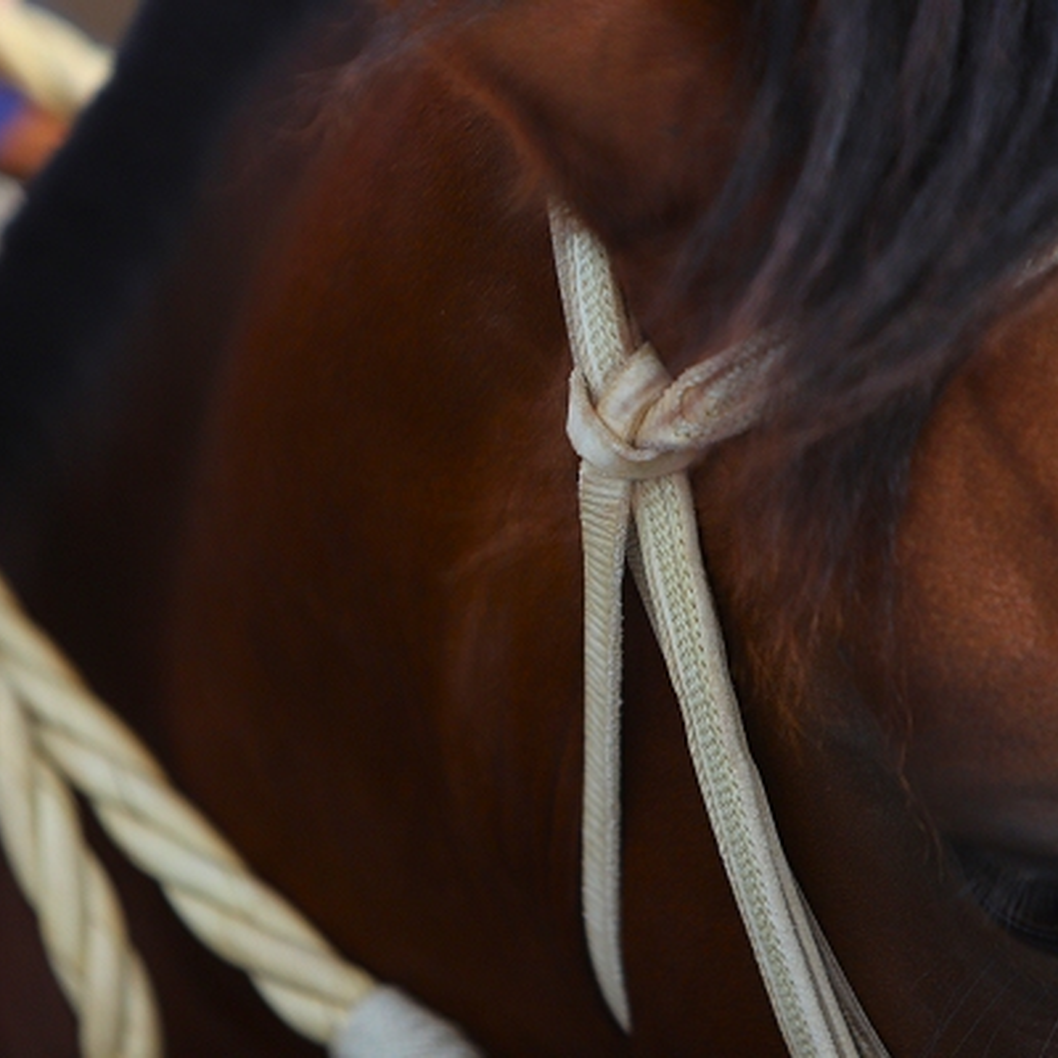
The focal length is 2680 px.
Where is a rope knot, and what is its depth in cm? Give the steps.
Location: (662, 411)
Edges: (569, 440), (765, 374)
Apparent span = √((765 − 569)² + (440 − 374)²) = 207 px
Actual span ≈ 4.4 cm
Distance from the camera = focal length × actual span ÷ apparent span = 2680 × 4.4 ÷ 207 = 57.0 cm
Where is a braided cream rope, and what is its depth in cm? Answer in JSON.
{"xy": [46, 726], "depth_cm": 69.4}
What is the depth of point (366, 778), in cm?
68.5
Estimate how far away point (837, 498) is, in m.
0.553
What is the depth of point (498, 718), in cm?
63.9
